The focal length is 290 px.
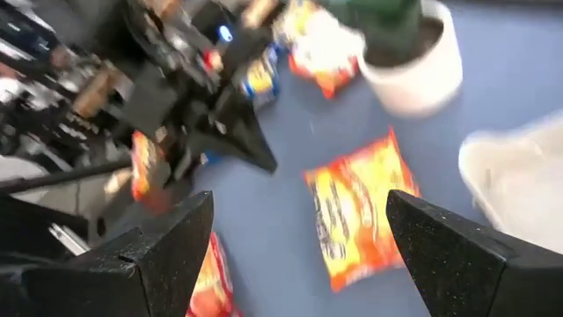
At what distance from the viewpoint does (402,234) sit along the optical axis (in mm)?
97

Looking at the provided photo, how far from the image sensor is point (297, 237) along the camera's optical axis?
1.174 feet

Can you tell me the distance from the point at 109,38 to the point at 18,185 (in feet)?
1.519

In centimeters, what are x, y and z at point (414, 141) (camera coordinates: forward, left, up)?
(32.5, -15.4, 1.6)

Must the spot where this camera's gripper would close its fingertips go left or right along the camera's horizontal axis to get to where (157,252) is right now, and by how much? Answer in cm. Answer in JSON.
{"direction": "left", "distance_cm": 3.9}

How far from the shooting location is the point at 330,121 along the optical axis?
0.410 meters

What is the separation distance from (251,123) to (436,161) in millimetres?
198

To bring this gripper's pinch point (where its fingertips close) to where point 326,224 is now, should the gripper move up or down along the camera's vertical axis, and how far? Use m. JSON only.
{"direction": "down", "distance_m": 0.054}

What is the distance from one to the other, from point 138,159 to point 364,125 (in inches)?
14.89

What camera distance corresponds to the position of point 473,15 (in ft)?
1.153

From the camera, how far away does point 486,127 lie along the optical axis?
287mm

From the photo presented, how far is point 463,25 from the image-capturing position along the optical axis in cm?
35.3

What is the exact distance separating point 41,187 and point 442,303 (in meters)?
0.656

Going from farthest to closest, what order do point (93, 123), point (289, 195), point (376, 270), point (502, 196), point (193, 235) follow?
1. point (93, 123)
2. point (289, 195)
3. point (376, 270)
4. point (502, 196)
5. point (193, 235)

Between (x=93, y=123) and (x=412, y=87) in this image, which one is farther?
(x=93, y=123)

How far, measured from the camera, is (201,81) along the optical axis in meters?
0.264

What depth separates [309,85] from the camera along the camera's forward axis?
0.472 metres

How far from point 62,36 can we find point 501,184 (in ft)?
1.238

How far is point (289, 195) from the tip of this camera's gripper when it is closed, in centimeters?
28.7

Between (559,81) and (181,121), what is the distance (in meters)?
0.359

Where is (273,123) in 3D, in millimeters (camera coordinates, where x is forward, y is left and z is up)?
(483, 11, 54)

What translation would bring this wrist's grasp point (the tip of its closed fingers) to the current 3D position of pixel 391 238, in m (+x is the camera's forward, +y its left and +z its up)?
(0.153, -0.093, -0.057)

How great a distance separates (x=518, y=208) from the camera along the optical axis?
242mm

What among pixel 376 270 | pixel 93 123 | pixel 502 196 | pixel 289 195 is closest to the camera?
pixel 502 196

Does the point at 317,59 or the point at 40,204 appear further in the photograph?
the point at 40,204

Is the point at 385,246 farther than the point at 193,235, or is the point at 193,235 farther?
the point at 385,246

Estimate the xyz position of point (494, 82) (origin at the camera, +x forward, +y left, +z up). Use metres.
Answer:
(0.301, -0.229, 0.078)
